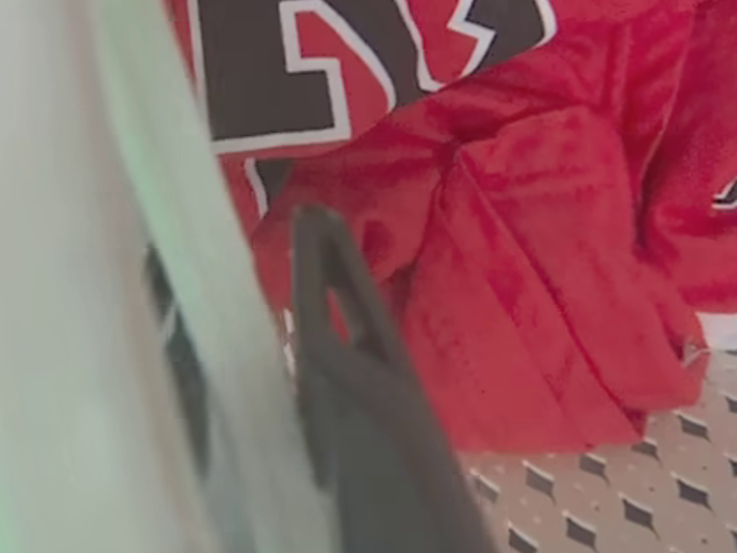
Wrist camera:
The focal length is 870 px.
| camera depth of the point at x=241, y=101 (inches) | 6.5 |
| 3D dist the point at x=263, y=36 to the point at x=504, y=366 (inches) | 3.4 |
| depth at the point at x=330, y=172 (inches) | 7.5 |
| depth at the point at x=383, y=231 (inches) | 7.6 |
